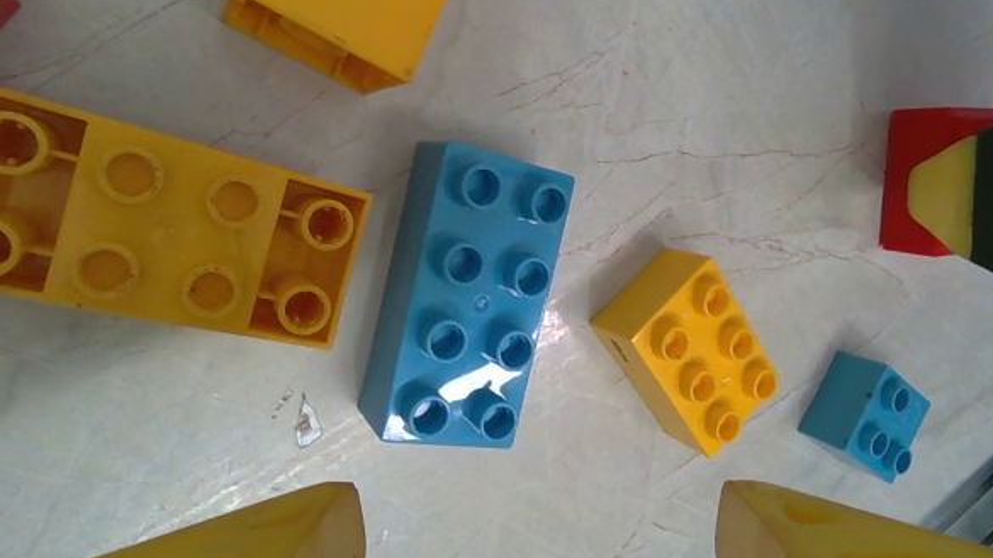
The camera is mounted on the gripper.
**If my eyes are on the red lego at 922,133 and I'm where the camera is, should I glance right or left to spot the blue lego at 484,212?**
Left.

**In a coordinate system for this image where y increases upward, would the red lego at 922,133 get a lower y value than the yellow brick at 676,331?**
No.

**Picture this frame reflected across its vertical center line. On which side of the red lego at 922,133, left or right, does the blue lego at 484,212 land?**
Right.

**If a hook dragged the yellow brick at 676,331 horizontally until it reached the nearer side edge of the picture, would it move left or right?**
Right.

